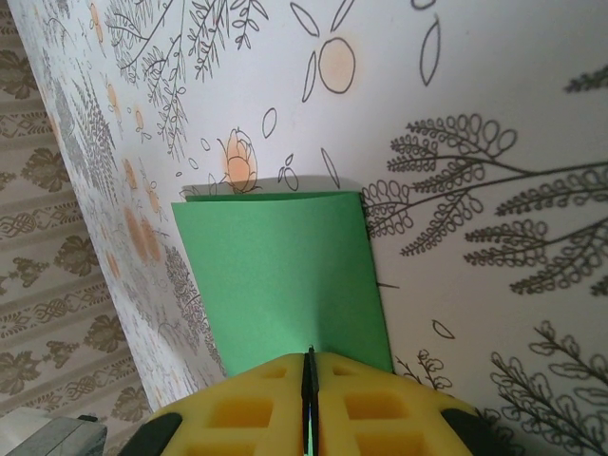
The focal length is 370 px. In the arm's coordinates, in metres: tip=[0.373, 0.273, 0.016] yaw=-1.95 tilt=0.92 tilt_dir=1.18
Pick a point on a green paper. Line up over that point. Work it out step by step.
Green paper: pixel (281, 261)
Spot straight below the gripper: (328, 358)
Gap right in the image ≈ -0.011 m
Gap up in the image ≈ 0.026 m
Image right, in the arm's axes = (cos(yaw), sin(yaw)) = (cos(-1.95), sin(-1.95)) = (-0.370, -0.929)
Image up, in the arm's axes = (-sin(yaw), cos(yaw)) = (0.929, -0.370)
Move = gap right × image right + gap up × image up = -0.011 × (-0.370, -0.929) + 0.026 × (0.929, -0.370) = (0.028, 0.001) m
Target = tip + move = (0.373, 0.273) + (0.028, 0.001) = (0.401, 0.274) m
Distance to move = √(0.028² + 0.001²) = 0.028 m
Lined up before moving (within 0.02 m)? 0.028 ≥ 0.02, so no
